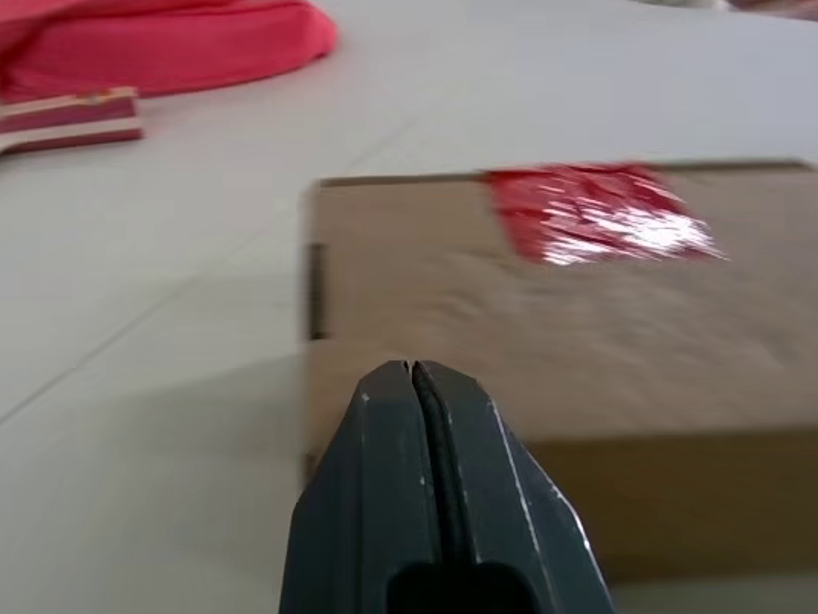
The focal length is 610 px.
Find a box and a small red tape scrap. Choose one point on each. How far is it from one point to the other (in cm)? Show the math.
Box: pixel (679, 390), depth ~ 10.1 cm
Small red tape scrap: pixel (568, 214), depth ~ 14.7 cm
Offset across the image ~ 4.0 cm
Depth offset = 14.7 - 10.1 = 4.6 cm
Total distance = sqrt(offset across the image**2 + depth offset**2) = sqrt(4.0**2 + 4.6**2) = 6.1 cm
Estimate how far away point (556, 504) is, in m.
0.06
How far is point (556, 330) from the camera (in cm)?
11.5
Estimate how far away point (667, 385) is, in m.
0.10
